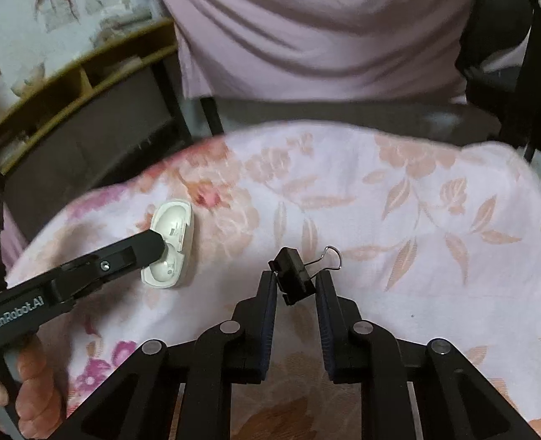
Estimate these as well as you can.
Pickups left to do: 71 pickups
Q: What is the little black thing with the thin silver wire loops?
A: It is a binder clip.
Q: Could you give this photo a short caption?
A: A black gripper reaches toward a small clip above a floral cloth.
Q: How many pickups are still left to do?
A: There are 71 pickups left to do.
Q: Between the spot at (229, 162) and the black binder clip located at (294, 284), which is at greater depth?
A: Measured from the camera, the farther of the spot at (229, 162) and the black binder clip located at (294, 284) is the spot at (229, 162).
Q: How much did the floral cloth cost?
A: Can't tell from the photo.
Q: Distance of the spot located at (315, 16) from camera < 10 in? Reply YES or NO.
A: NO.
